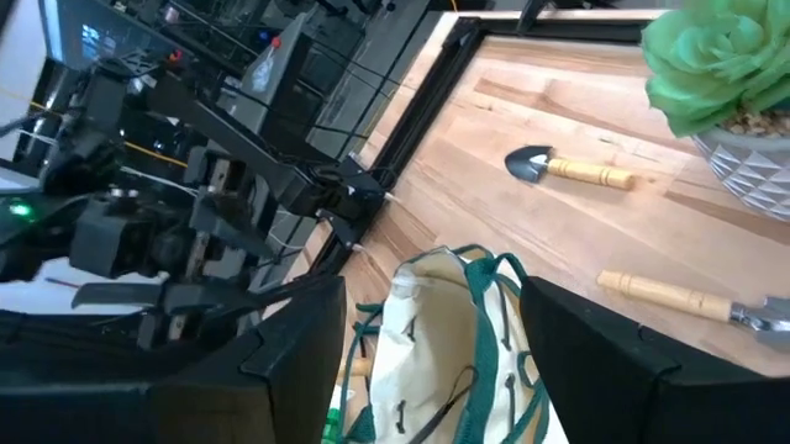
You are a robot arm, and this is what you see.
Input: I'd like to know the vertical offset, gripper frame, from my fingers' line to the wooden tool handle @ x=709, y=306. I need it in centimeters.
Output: Down: 10.6 centimeters.
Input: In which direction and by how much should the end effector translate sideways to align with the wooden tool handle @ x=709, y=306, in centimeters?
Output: Right: 21.5 centimeters.
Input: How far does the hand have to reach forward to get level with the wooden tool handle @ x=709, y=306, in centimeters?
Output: 15.7 centimeters.
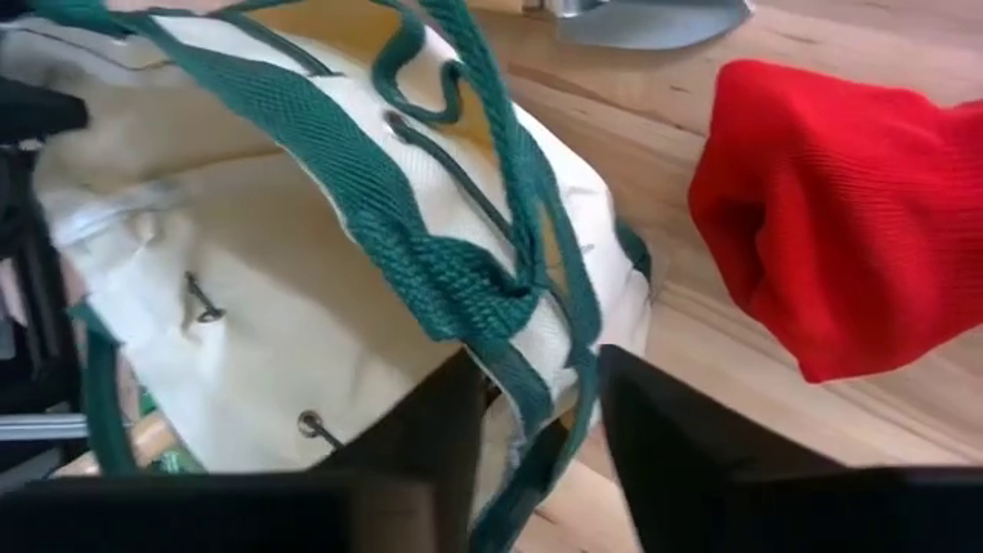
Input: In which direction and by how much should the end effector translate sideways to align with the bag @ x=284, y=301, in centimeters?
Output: Left: 10.3 centimeters.
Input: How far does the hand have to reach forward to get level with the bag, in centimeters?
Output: 9.6 centimeters.
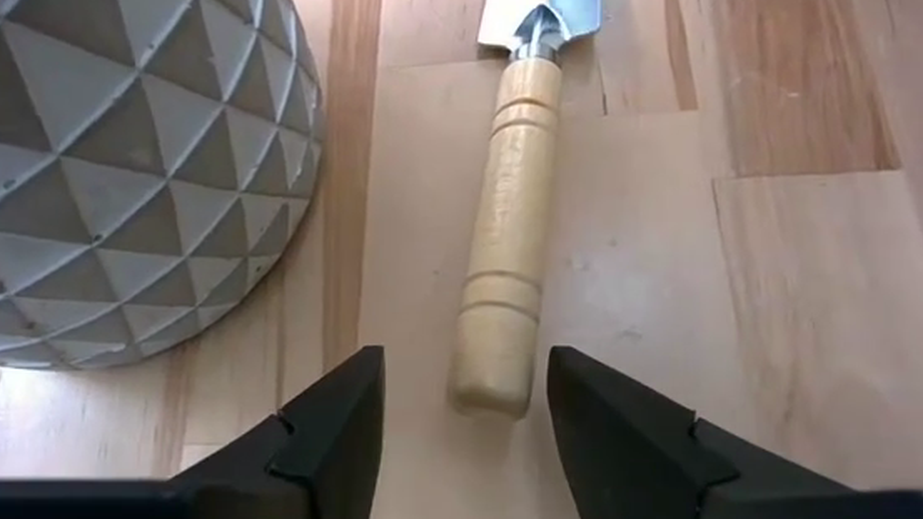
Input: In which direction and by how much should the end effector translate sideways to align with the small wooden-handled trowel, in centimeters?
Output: Right: 2.3 centimeters.
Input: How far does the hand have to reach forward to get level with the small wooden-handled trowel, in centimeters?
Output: 7.1 centimeters.
